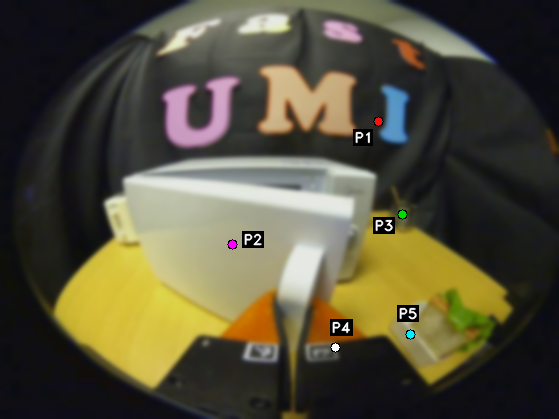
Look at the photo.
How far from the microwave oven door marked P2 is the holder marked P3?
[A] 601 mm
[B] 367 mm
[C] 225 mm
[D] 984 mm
A
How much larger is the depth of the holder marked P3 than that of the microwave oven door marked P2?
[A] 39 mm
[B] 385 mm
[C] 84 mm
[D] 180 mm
B
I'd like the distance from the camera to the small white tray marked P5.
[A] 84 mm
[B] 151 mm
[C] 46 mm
B
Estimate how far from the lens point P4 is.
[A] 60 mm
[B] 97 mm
A
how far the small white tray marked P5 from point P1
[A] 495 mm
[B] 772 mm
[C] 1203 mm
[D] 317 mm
B
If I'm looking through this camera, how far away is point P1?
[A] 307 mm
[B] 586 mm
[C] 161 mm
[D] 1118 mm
B
